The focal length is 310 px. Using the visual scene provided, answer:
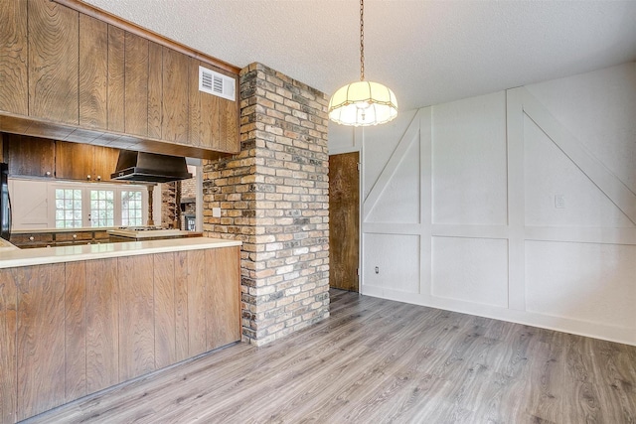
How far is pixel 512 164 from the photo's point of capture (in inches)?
128

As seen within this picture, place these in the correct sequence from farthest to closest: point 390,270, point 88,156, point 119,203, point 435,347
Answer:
point 119,203, point 88,156, point 390,270, point 435,347

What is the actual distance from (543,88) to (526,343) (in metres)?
2.45

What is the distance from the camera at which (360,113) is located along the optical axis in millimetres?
2021

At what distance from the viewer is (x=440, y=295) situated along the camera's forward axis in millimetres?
3725

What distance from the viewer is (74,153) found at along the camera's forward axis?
482 cm

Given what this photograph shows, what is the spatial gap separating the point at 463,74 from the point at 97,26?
2.96 m

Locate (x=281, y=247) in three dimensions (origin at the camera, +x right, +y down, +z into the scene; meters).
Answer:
(-0.34, 0.33, 2.90)

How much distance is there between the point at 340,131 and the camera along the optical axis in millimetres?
4457

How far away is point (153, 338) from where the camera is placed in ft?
7.33

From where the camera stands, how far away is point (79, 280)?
6.31ft

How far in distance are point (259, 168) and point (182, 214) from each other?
14.8ft

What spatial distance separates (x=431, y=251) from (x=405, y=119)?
66.8 inches

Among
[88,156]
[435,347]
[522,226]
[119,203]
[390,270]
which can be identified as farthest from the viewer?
[119,203]

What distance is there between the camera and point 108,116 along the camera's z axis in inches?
81.7

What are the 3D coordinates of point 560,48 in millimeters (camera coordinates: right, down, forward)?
(1926, -1300, 2471)

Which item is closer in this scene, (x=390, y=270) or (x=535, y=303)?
(x=535, y=303)

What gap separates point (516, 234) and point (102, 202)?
7.62 meters

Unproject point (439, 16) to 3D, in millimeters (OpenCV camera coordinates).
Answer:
(807, -1298, 2066)

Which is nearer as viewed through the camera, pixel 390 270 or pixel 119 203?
pixel 390 270

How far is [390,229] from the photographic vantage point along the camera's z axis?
4.13m

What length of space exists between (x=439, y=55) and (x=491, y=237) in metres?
1.98

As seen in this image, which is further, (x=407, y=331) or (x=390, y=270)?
(x=390, y=270)
